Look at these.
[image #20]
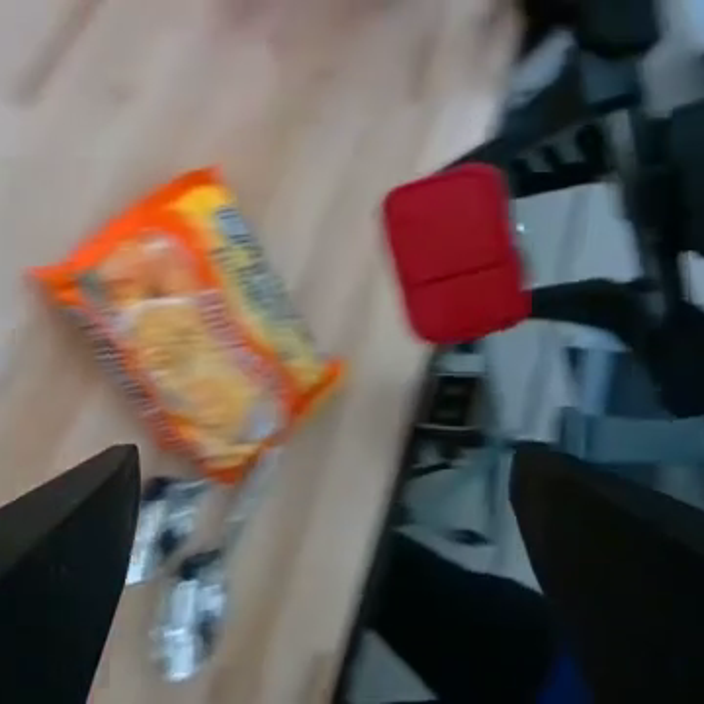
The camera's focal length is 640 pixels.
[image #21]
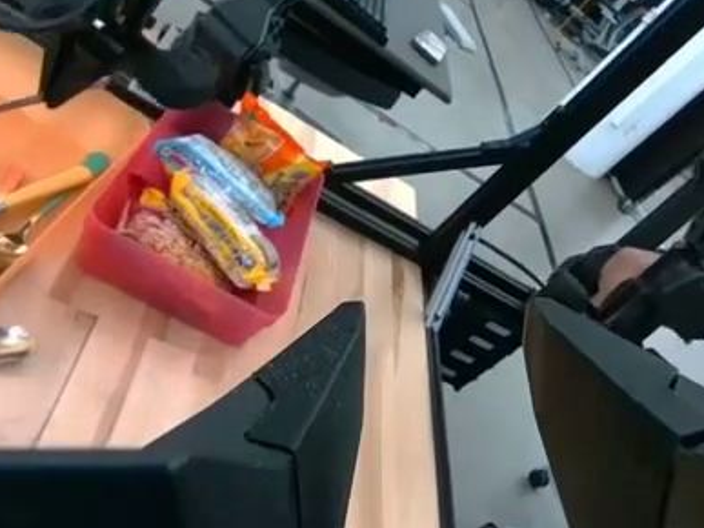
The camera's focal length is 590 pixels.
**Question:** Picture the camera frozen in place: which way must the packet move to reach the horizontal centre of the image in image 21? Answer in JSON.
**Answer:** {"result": "right"}

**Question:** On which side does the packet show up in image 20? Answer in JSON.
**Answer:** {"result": "left"}

